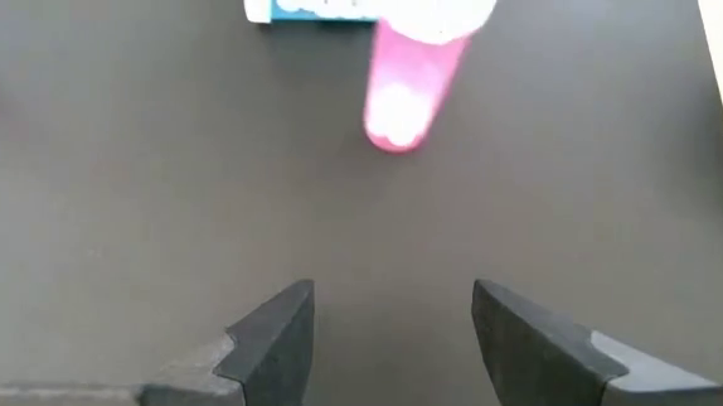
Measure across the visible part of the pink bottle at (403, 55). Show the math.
Physical span ≈ 2.3 cm
Edges: (375, 40), (450, 81)
Apparent span = √((450 − 375)² + (81 − 40)²) = 85 px
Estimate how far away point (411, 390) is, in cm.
12.1
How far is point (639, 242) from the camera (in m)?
0.14
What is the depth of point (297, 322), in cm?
8.7
